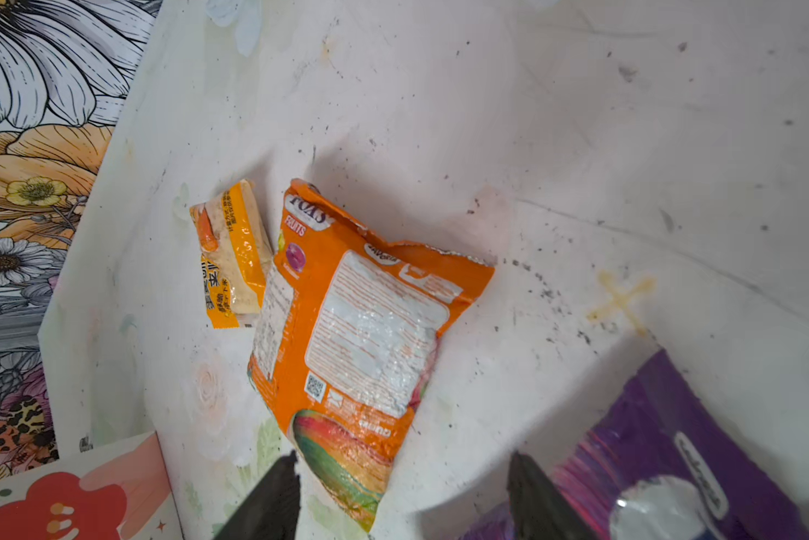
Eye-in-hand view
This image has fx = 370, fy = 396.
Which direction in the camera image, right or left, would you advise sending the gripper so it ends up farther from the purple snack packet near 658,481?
Left

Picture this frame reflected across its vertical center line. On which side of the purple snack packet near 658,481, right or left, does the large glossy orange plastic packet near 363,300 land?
Right

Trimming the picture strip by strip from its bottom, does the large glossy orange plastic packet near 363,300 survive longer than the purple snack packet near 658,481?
Yes

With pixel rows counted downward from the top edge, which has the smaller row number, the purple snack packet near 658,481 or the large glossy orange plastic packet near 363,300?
The large glossy orange plastic packet

